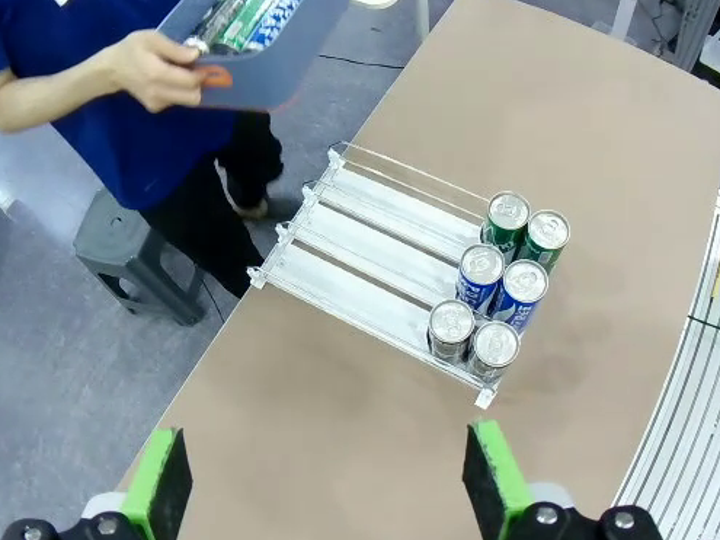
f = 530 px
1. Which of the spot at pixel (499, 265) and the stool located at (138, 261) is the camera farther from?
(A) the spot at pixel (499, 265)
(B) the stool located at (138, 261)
(B)
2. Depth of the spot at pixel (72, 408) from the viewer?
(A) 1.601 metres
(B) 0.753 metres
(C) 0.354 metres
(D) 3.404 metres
(A)
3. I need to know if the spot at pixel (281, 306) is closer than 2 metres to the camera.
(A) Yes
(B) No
(A)
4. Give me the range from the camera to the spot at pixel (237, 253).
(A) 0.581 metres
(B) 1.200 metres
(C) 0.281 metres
(B)
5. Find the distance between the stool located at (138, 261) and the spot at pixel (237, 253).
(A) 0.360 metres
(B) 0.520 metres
(A)
